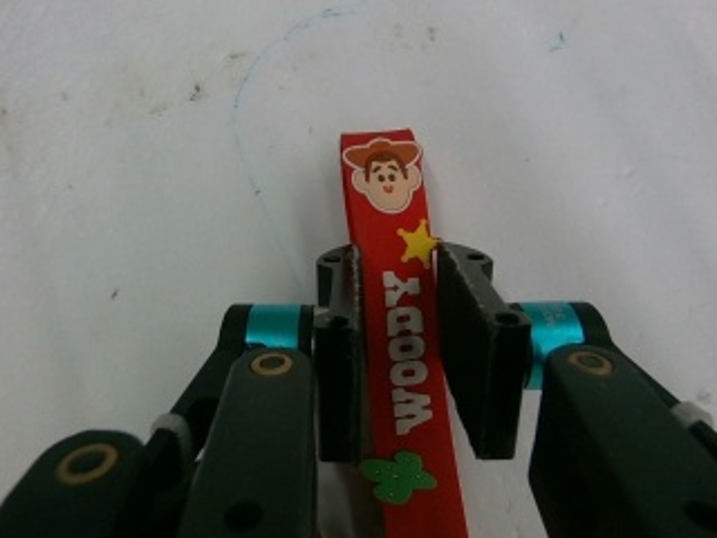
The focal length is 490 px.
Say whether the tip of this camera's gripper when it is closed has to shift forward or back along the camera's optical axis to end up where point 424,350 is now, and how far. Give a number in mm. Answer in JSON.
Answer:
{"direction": "back", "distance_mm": 23}

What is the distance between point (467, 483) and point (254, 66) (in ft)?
0.372

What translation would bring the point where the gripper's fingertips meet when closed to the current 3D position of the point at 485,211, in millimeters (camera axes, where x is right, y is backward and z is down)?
(24, -6, -20)

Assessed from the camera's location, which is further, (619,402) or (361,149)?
(361,149)

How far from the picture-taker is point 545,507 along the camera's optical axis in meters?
0.071

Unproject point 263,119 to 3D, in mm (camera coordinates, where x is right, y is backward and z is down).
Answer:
(-25, -126, -39)

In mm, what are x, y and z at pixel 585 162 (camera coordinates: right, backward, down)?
(56, -122, -26)

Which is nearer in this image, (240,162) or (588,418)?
(588,418)

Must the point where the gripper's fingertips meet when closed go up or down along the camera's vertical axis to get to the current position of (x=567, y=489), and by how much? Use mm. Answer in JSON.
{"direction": "down", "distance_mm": 22}

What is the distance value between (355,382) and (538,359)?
29mm

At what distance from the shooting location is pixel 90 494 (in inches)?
1.93

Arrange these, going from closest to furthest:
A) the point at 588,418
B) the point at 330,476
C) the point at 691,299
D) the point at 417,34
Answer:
the point at 588,418
the point at 330,476
the point at 691,299
the point at 417,34

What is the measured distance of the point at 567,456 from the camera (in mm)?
62

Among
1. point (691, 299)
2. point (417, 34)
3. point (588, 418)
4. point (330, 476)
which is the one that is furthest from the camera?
point (417, 34)

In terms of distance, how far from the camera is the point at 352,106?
127 millimetres

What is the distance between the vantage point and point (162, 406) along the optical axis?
10.7cm

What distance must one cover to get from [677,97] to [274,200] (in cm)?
10.7

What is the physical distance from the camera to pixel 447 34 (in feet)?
0.435

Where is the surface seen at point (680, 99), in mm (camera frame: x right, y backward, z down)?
(83, -126, -44)

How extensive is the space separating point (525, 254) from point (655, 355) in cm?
3.5

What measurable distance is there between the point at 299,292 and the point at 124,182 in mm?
54

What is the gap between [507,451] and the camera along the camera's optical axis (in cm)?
7.8

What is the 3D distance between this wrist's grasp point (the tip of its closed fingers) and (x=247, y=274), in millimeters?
33

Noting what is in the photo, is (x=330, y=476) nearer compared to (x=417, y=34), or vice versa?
(x=330, y=476)

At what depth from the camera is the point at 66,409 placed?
0.107 meters

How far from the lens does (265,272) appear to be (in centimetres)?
11.5
